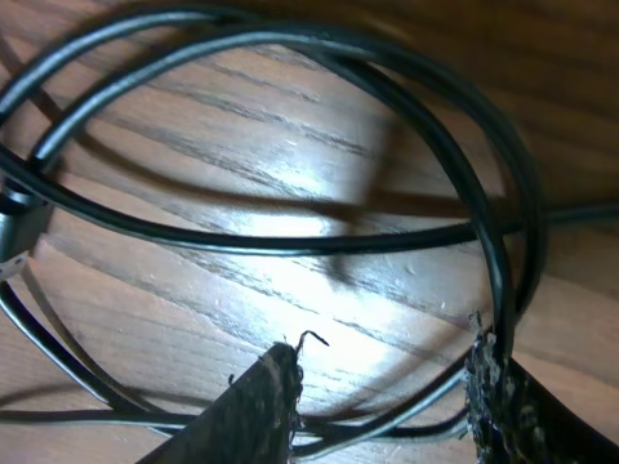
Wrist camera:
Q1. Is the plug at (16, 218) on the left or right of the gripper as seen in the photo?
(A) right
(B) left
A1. (B)

